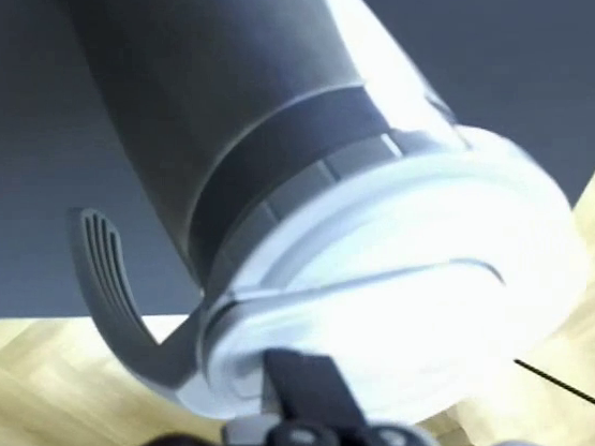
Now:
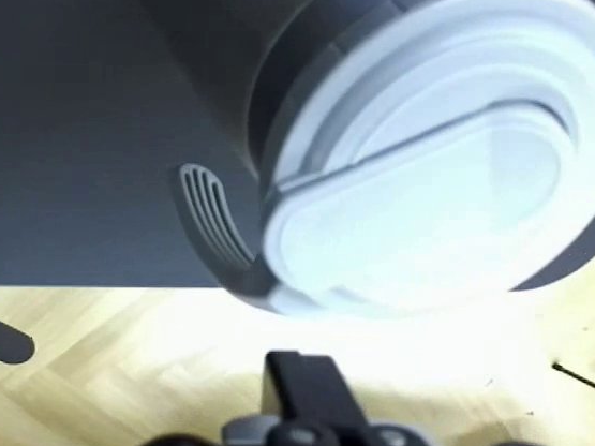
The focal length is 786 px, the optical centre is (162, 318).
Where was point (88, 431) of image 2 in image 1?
[32, 422]
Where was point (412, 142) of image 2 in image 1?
[359, 281]
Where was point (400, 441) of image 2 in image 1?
on the gripper
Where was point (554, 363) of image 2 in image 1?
hidden
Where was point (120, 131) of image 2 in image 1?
[58, 164]
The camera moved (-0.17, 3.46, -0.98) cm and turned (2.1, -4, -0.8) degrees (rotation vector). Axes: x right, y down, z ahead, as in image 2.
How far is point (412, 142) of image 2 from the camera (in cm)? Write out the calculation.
Same point in image 1: (359, 281)
Lens distortion: small
Without the rotation = (359, 281) rotated by (-2.1, 4, 0.8) degrees = (419, 313)
Shift in y = 313 − 142 = 171 px
Pixels from centre = 313 − 318 = -5 px
Depth = (focal length × move down − pixels from centre × move ahead) ÷ shift = (786 × 3.46 − (-5) × (-0.98)) ÷ 171 = (2719.56 − 4.9) ÷ 171 = 2714.66 ÷ 171 = 15.9 cm
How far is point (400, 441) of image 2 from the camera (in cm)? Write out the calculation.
Same point in image 1: it moves with the camera, so can't triangulate
Depth ≈ 12.8 cm
